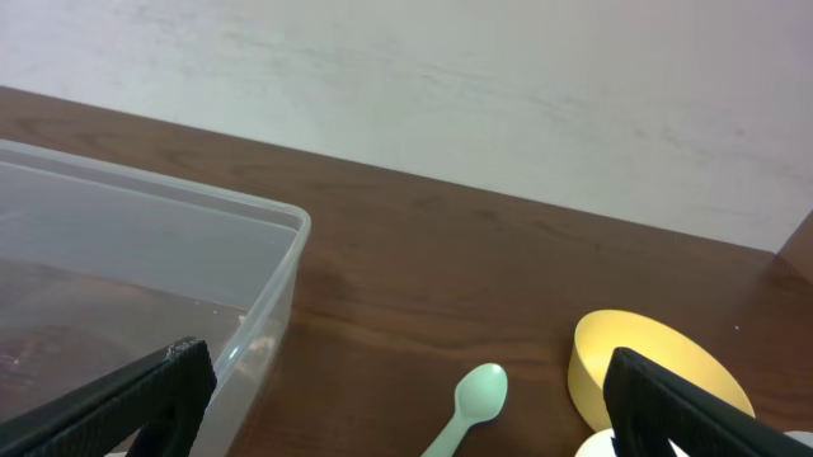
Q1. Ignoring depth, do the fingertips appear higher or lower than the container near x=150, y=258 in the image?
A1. lower

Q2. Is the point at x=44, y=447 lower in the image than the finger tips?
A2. yes

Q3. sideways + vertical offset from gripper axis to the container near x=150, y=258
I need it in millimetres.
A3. left 200 mm, down 85 mm

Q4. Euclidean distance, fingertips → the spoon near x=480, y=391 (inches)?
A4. roughly 8.9 in

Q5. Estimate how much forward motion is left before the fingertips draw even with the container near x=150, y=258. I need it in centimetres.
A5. roughly 20.9 cm

